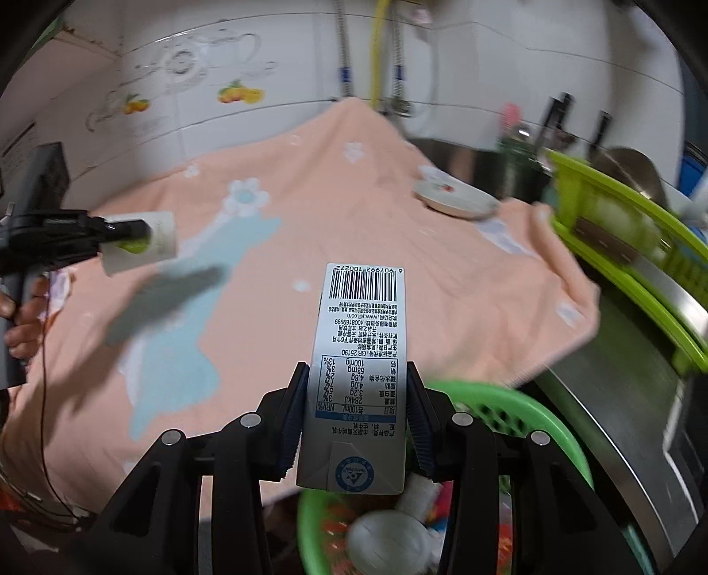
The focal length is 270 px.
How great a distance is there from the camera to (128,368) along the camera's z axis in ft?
0.734

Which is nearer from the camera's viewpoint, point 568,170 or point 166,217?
point 166,217

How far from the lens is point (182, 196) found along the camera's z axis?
467 mm

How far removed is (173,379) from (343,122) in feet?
1.803

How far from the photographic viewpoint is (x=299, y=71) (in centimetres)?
43.6

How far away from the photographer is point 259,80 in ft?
1.368

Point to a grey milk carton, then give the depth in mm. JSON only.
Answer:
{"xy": [361, 354], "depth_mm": 110}

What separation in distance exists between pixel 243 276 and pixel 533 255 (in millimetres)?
445

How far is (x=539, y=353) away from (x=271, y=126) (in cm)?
63.8

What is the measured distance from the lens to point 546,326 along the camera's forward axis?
247 mm

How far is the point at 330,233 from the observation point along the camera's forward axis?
422 mm

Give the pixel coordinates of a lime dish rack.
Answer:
(629, 248)

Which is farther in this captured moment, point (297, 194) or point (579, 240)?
point (297, 194)

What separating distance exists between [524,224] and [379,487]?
52.7cm

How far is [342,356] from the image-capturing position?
110mm

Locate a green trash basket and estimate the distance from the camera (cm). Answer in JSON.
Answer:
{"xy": [509, 412], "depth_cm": 23.5}

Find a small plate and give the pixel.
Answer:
[456,201]

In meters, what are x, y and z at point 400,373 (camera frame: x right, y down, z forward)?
(0.019, 0.029, 0.105)

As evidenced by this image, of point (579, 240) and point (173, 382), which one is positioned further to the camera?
point (579, 240)

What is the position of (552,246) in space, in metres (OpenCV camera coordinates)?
(0.302, -0.082, 0.327)

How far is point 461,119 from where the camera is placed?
0.535 m
